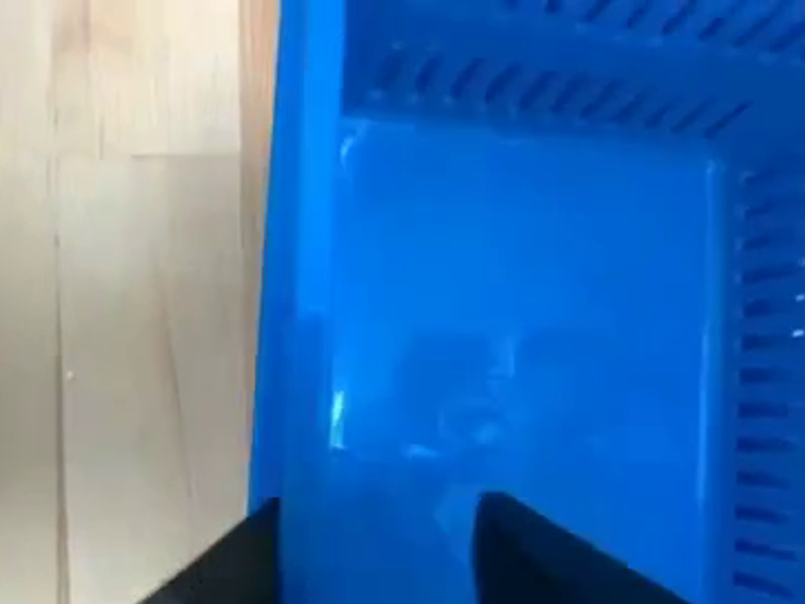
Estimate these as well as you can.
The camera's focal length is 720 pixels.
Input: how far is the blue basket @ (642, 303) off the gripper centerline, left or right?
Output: 7 centimetres to the right
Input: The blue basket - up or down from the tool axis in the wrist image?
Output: Up
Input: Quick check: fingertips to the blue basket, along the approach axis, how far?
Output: About 8 centimetres
